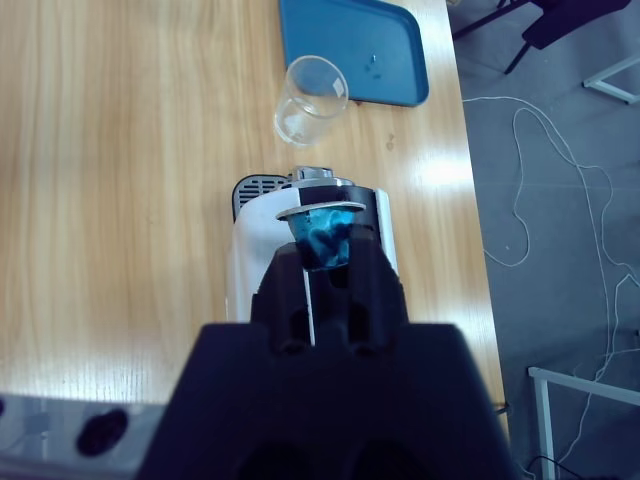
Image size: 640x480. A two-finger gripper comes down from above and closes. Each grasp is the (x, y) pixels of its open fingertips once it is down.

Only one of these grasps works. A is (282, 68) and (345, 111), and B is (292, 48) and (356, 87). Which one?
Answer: A

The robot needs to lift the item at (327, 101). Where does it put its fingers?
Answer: [[278, 73], [343, 120]]

